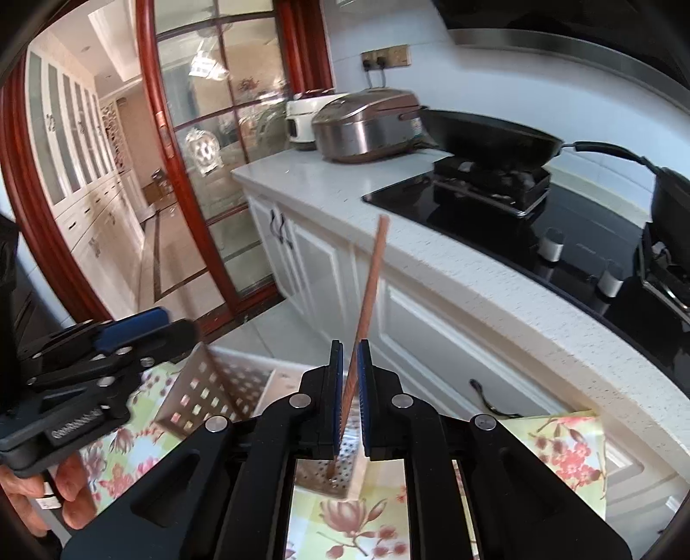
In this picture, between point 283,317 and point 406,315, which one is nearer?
point 406,315

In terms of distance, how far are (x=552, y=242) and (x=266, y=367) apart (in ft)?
1.140

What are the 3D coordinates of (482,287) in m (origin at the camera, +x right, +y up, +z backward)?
(0.156, -0.003, -0.278)

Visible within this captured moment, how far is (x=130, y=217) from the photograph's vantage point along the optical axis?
7.589 ft

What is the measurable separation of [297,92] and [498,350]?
1.348m

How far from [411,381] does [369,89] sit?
85.4 centimetres

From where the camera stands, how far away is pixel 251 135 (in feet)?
3.523

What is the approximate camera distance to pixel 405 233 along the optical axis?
1.264 ft

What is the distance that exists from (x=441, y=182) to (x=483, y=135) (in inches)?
6.56

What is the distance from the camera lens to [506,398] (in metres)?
0.339

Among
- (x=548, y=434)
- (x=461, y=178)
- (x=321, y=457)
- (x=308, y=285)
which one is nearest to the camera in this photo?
(x=321, y=457)

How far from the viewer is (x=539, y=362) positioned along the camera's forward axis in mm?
248

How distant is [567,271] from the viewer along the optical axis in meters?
0.265

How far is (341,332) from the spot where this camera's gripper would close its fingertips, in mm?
745

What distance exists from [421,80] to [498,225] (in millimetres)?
706

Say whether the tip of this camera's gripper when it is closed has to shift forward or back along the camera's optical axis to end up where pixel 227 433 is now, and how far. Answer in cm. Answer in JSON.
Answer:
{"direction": "back", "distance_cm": 6.5}

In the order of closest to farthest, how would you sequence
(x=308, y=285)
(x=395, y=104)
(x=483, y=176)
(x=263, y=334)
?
(x=483, y=176) → (x=395, y=104) → (x=308, y=285) → (x=263, y=334)

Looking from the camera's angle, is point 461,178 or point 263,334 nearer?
point 461,178

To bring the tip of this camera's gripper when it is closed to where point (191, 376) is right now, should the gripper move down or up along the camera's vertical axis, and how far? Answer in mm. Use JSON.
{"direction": "down", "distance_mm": 38}

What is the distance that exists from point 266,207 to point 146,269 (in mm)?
2200

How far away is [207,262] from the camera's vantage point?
121.0 centimetres

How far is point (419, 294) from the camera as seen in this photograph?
0.411 metres

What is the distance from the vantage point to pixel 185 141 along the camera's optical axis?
88.3cm

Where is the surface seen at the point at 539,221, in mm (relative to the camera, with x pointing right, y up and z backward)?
(336, 111, -365)

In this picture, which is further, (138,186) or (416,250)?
(138,186)

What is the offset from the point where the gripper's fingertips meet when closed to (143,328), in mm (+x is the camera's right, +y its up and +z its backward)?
(-132, 9, -4)

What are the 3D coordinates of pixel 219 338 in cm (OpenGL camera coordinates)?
(-71.8, -30.3, -135.1)
